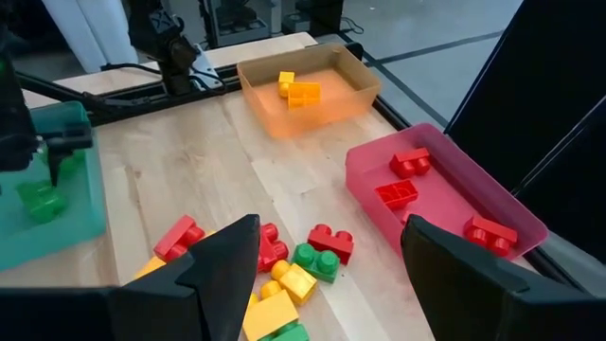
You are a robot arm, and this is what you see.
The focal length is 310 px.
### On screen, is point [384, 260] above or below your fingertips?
below

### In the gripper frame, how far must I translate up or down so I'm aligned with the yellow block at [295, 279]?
down 20.8cm

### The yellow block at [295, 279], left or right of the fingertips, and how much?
left 2.2cm

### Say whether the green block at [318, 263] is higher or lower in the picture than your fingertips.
lower

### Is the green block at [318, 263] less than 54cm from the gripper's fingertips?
yes

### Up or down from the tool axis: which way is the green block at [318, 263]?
down

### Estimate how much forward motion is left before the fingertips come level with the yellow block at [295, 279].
approx. 22.0cm

